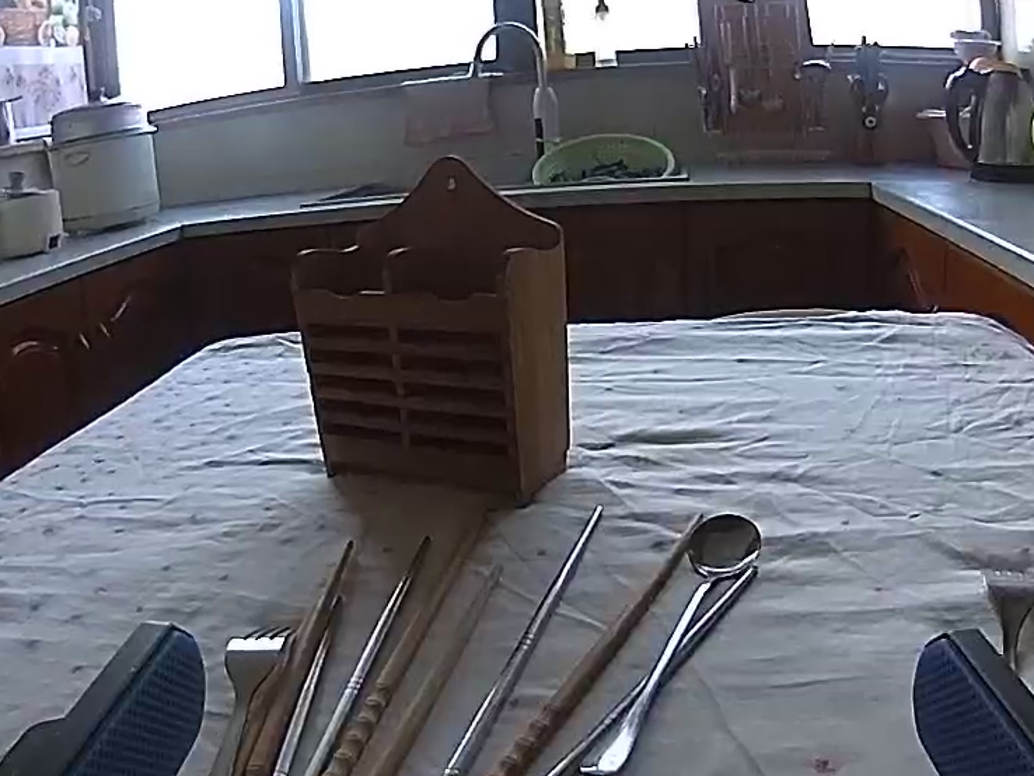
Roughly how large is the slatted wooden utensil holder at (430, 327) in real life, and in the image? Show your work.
True span ≈ 18.6 cm
Edges: (426, 171), (434, 480)
Apparent span = √((434 - 426)² + (480 - 171)²) = 309 px
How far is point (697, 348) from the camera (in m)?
0.724
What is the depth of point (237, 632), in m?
0.359
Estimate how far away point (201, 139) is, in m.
2.296
